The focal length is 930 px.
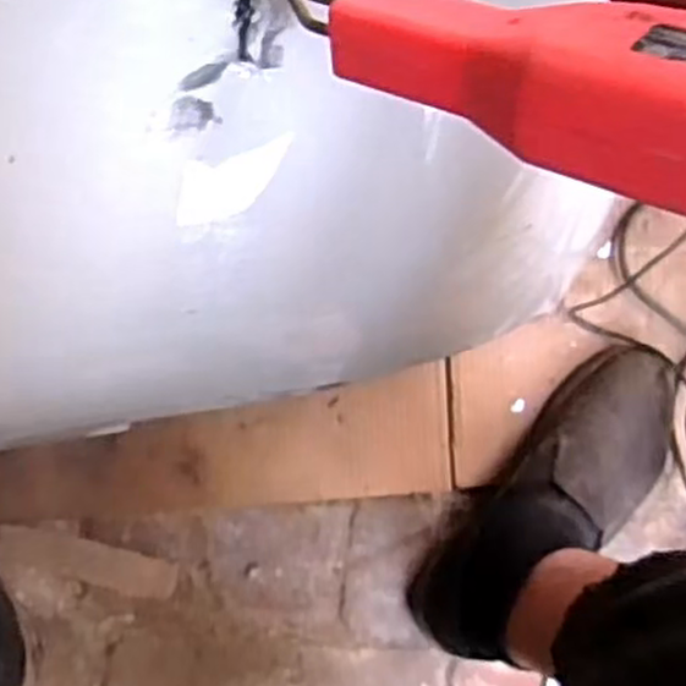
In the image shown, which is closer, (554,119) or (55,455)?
(554,119)

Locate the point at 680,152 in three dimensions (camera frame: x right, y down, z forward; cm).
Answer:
(8.9, -5.0, 24.2)

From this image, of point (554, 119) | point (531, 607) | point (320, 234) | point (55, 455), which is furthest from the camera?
point (55, 455)

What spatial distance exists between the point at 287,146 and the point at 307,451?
1.250 feet

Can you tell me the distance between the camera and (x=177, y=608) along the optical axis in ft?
2.451

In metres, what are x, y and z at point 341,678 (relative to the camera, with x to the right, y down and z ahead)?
(-0.001, 0.261, 0.771)

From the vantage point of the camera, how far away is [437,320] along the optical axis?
53.5 centimetres

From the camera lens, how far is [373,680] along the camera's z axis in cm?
77.5

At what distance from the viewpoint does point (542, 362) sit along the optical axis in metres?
0.767

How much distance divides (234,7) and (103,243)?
116 mm

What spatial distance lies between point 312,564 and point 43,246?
0.432 metres

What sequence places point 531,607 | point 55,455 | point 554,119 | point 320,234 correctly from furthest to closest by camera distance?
point 55,455 → point 531,607 → point 320,234 → point 554,119

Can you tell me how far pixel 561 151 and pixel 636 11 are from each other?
0.047m

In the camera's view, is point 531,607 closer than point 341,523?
Yes

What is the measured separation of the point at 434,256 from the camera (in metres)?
0.486

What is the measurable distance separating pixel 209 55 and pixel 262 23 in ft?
0.083

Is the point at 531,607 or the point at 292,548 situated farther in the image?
the point at 292,548

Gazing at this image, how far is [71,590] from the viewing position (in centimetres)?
73.3

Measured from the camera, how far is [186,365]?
1.533 feet

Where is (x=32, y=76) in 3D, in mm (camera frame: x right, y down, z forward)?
(-121, -104, 352)

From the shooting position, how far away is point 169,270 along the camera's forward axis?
0.419 metres

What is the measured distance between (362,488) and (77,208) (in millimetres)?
421

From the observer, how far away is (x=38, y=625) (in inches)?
28.67
